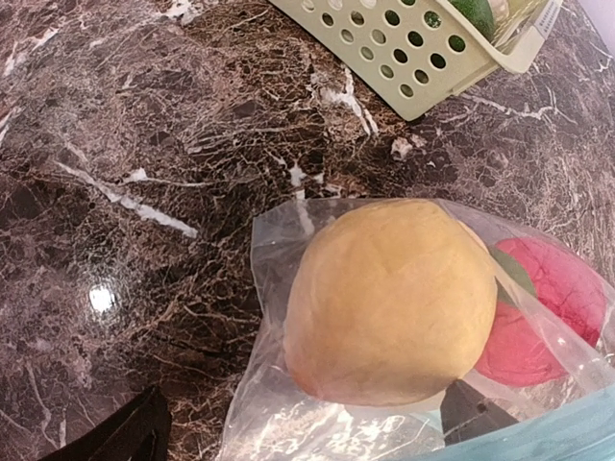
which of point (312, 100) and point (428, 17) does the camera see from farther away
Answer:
Point (312, 100)
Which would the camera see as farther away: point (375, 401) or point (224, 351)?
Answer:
Point (224, 351)
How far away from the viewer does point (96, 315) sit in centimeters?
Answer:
13.2cm
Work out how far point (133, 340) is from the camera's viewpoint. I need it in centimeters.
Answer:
13.4cm
